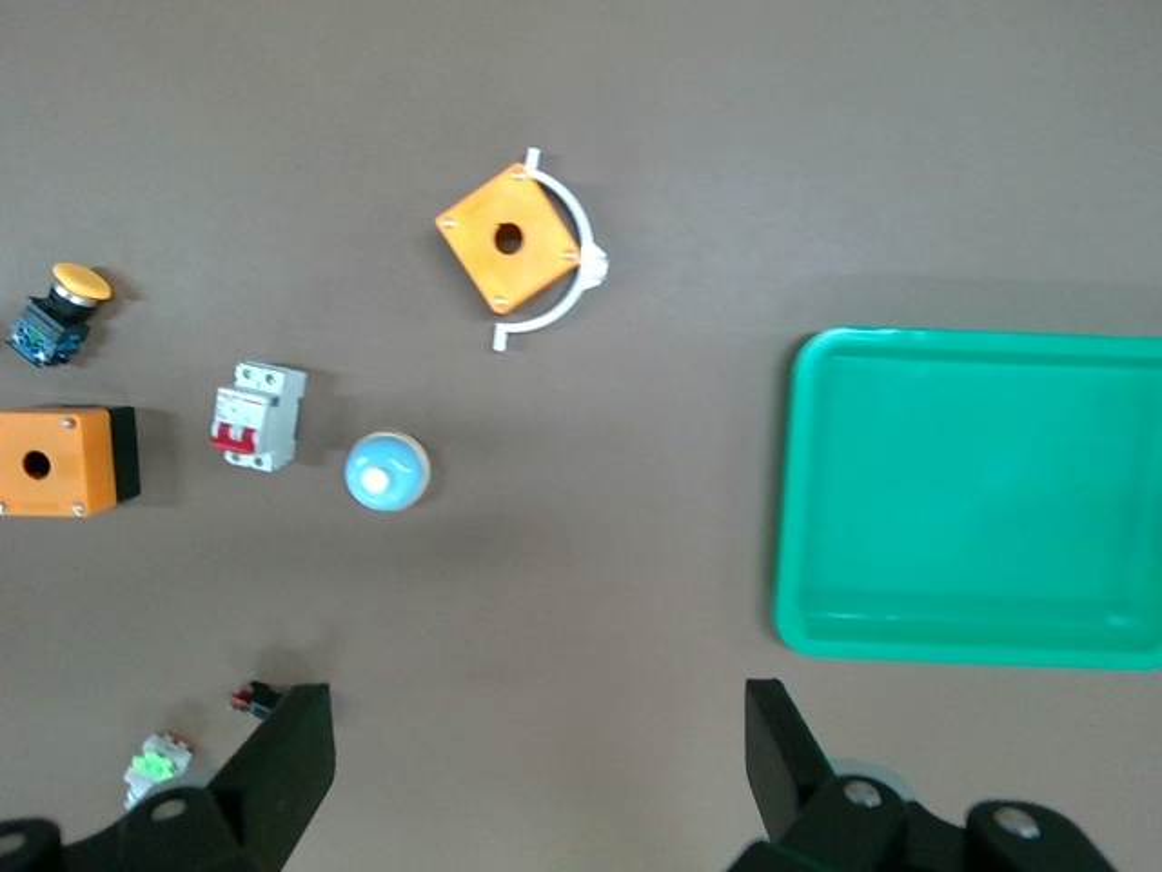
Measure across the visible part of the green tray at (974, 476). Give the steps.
Physical size ≈ 26.6 cm
Opposite edges: (966, 662), (978, 332)
Apparent size = √((978 - 966)² + (662 - 332)²) = 330 px
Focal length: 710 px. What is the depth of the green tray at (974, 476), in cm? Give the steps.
Depth = focal length × physical size / apparent size = 710 × 26.6 / 330 = 57.2 cm
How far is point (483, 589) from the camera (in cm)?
59.1
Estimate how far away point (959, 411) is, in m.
0.557
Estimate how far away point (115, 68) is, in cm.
52.9
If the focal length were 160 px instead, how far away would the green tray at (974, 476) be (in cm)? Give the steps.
Depth = focal length × physical size / apparent size = 160 × 26.6 / 330 = 12.9 cm
